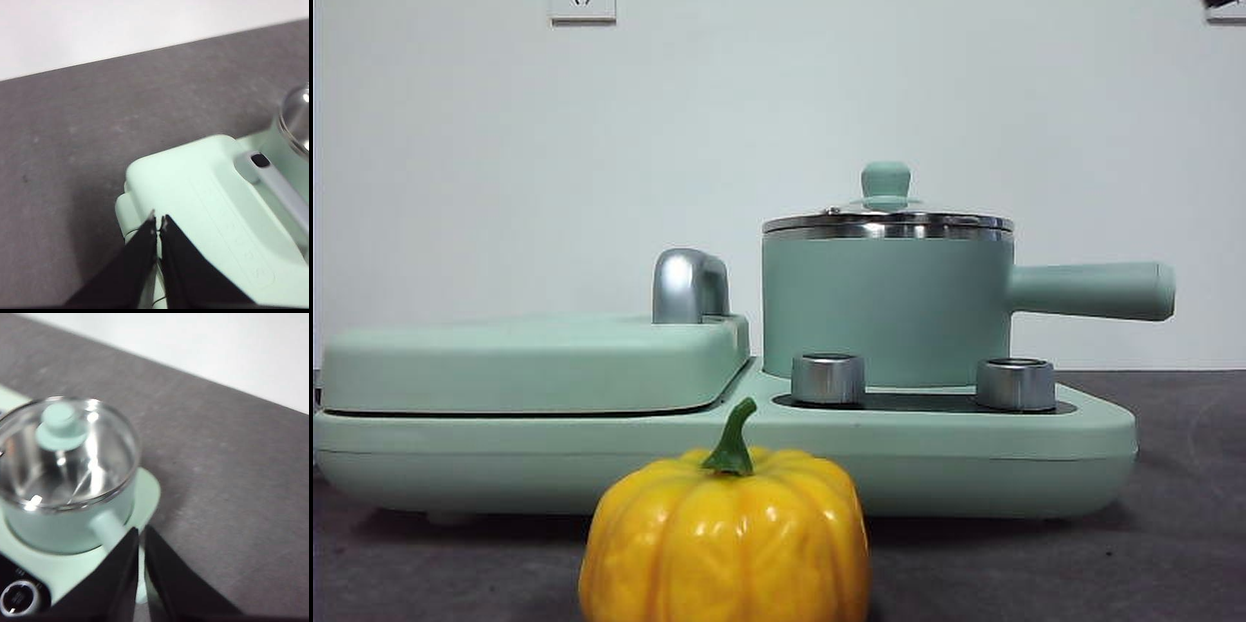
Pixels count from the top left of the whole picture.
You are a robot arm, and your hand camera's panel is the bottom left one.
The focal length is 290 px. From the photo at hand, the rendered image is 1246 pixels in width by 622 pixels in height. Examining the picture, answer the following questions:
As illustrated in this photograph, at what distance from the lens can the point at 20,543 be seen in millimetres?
312

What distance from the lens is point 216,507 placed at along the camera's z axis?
450 millimetres

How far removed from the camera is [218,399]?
0.65 meters

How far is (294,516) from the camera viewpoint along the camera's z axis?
0.46m

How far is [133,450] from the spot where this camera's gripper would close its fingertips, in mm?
185

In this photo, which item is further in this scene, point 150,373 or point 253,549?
point 150,373

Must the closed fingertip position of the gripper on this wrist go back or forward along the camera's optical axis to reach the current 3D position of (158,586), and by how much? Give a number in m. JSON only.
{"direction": "back", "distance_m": 0.038}

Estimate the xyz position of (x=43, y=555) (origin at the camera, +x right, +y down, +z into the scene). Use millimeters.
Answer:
(-118, 94, 306)

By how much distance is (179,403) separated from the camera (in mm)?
625

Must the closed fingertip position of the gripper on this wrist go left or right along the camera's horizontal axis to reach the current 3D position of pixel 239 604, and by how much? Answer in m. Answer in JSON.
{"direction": "right", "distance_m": 0.106}

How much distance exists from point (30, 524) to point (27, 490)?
2.35 inches

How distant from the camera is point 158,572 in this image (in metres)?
0.08

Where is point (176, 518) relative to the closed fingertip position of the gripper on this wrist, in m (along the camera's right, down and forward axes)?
(0.037, 0.046, 0.304)

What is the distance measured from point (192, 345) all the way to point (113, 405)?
244 millimetres

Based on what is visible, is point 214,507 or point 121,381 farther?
point 121,381

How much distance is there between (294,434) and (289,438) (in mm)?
19

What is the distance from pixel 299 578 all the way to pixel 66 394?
519 millimetres

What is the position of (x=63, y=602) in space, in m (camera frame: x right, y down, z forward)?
(-0.022, 0.033, 0.070)

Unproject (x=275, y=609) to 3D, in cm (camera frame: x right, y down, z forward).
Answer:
(14.5, 17.1, 35.9)

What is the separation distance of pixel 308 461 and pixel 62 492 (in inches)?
17.54

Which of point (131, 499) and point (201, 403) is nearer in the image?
point (131, 499)

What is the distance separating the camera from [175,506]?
0.44 meters

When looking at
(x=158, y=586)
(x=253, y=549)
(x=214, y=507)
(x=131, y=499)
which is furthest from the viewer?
(x=214, y=507)

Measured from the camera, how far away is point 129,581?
0.300 ft

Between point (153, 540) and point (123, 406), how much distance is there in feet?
1.69

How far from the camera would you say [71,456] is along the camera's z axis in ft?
1.03

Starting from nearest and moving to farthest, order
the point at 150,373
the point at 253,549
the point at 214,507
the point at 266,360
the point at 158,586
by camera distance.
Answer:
the point at 158,586 < the point at 253,549 < the point at 214,507 < the point at 266,360 < the point at 150,373
